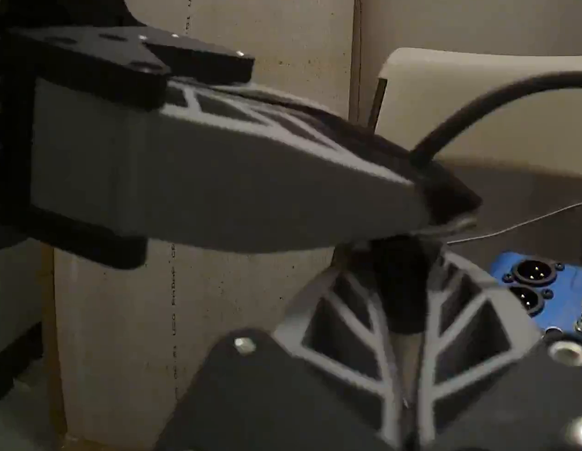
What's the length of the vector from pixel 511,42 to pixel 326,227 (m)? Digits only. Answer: 1.01
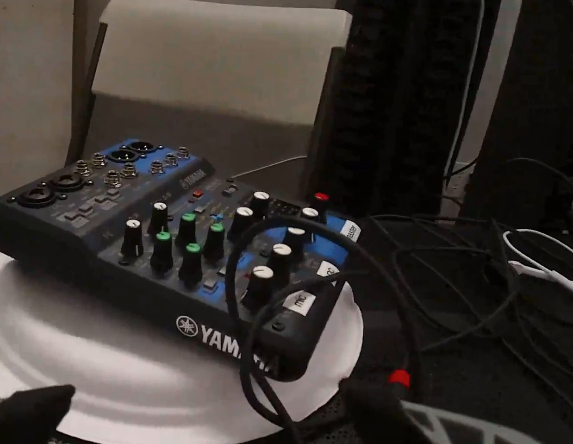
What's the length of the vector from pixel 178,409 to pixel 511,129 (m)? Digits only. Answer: 0.53
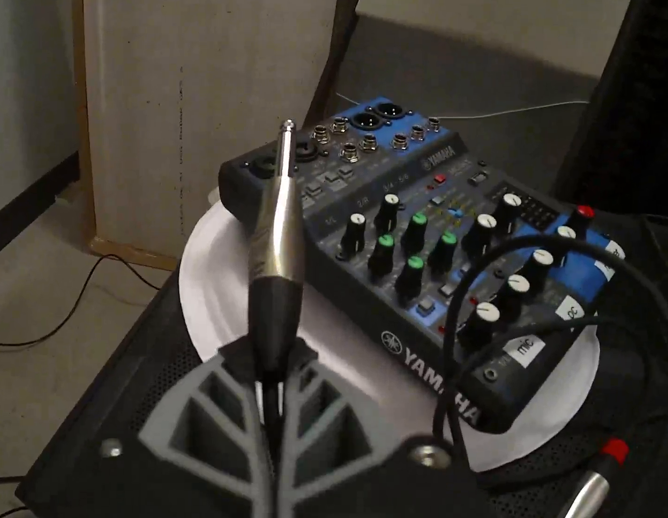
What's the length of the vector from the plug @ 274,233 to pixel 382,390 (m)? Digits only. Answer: 0.12
